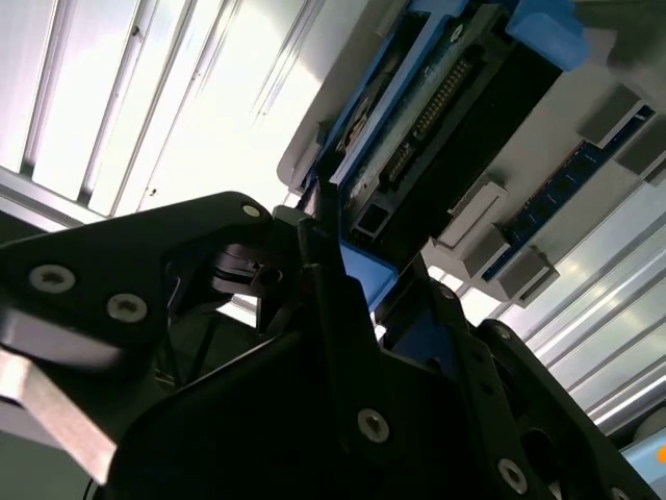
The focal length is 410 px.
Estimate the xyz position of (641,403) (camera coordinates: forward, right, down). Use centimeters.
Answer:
(39.1, 29.7, 14.9)

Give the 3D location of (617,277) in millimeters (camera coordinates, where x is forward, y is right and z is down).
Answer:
(318, 223, 23)

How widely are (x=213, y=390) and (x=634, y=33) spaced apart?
0.142 metres

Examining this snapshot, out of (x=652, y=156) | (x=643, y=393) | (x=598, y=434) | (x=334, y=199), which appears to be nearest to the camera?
(x=598, y=434)

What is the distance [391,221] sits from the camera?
123mm

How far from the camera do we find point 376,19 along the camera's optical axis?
0.229 meters

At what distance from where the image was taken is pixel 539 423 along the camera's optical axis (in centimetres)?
9.6

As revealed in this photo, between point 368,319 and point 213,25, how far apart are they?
0.221m

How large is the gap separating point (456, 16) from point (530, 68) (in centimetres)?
3.4

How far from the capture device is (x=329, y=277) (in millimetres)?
92

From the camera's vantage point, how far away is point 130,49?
0.244m

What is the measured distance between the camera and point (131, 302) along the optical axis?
68mm

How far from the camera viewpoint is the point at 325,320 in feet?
0.260

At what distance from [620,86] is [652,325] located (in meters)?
0.214

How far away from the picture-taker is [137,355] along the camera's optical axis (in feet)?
0.206

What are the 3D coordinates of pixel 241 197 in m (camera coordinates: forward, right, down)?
(0.111, -0.024, -0.014)

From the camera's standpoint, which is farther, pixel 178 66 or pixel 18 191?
pixel 18 191

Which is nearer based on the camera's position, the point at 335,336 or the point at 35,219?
the point at 335,336

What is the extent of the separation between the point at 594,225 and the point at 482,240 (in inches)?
3.25

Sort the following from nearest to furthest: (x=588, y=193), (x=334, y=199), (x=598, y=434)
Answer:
(x=598, y=434), (x=334, y=199), (x=588, y=193)

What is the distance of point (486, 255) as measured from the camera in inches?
11.04

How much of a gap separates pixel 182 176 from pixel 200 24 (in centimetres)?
9.7

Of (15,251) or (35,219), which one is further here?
(35,219)
